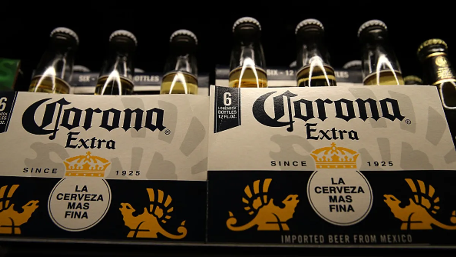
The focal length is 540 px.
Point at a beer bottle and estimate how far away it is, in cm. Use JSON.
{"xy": [247, 55], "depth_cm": 59.6}
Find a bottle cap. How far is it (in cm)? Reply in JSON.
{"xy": [371, 24], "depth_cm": 61.3}
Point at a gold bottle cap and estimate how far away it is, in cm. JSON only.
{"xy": [431, 43], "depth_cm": 60.0}
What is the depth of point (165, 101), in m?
0.502
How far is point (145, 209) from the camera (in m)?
0.459
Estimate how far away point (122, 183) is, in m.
0.469
